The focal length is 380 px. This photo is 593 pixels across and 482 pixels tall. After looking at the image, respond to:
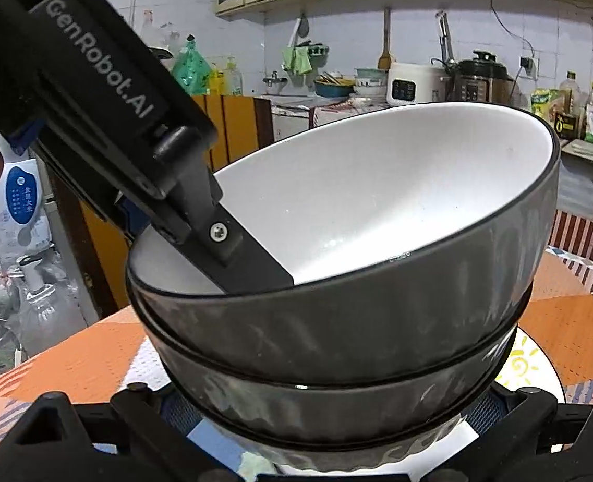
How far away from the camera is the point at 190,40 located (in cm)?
218.7

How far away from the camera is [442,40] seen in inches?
59.74

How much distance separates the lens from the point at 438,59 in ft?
5.13

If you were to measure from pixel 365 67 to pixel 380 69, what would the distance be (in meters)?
0.13

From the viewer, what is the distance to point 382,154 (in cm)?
14.5

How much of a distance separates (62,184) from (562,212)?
4.197 feet

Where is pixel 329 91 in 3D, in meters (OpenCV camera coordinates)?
(0.151, -0.749, 1.847)

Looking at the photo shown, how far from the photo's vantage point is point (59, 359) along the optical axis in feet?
1.09

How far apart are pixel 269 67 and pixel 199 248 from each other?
256.9 centimetres

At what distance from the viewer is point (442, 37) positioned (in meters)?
1.51

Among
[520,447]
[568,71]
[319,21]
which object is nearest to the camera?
[520,447]

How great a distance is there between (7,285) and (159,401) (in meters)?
1.59

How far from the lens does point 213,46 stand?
229.0 centimetres

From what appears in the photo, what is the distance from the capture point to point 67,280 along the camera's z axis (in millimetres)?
1248

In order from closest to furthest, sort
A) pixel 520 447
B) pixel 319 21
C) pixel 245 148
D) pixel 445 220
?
pixel 520 447, pixel 445 220, pixel 245 148, pixel 319 21

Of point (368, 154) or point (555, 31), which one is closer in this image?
point (368, 154)

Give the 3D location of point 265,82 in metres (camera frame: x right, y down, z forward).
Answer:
(-0.225, -1.071, 2.484)

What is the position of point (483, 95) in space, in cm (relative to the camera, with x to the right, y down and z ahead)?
(68.9, -57.1, 128.7)

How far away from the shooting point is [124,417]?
7.1 centimetres

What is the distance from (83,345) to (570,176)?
1.24 m

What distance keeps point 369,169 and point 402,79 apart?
1.53 meters

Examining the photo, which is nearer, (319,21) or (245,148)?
(245,148)
